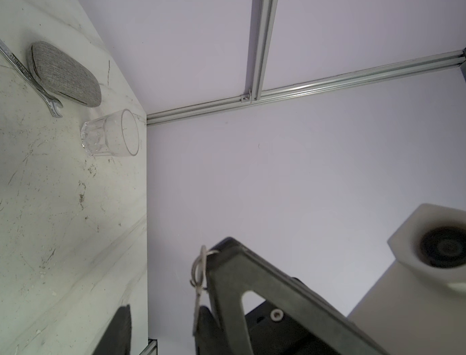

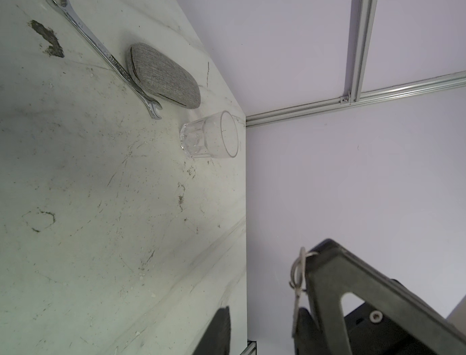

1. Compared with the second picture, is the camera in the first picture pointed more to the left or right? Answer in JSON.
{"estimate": "right"}
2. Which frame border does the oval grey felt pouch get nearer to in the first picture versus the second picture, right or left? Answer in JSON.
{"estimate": "left"}
